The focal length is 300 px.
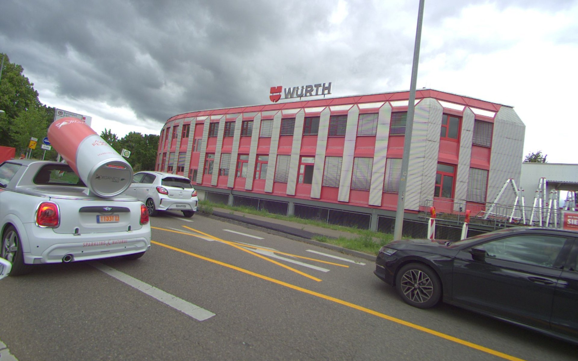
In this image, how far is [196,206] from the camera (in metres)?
10.4

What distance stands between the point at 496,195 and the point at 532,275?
1692 cm

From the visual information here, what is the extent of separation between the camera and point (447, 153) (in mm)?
17397

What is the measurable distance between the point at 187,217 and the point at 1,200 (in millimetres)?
7021

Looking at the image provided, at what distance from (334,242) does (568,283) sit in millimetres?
5928

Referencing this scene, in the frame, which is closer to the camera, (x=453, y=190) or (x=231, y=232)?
(x=231, y=232)

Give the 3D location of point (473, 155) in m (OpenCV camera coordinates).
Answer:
(10.92, -1.90, 17.70)

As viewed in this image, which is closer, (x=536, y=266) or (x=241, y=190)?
(x=536, y=266)

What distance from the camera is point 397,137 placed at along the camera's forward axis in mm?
18134

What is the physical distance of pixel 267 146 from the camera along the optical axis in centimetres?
2394

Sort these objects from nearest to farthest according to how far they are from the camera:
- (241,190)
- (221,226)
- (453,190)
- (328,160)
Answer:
1. (221,226)
2. (453,190)
3. (328,160)
4. (241,190)

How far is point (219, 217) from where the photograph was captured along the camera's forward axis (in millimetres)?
11433

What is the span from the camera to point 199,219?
10845 millimetres

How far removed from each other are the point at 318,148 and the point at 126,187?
17535 millimetres

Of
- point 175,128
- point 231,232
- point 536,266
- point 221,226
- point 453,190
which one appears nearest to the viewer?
point 536,266

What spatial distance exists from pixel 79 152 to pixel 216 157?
927 inches

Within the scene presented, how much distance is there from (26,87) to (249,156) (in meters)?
30.5

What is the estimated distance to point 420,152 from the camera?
56.4 ft

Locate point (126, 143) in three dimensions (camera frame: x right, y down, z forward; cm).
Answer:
(-4108, -1104, 7469)

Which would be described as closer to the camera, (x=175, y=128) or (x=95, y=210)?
(x=95, y=210)

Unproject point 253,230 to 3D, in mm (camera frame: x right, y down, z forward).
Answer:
(-1254, 1357, 9995)

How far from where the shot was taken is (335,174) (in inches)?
793

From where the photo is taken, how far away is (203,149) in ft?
92.7
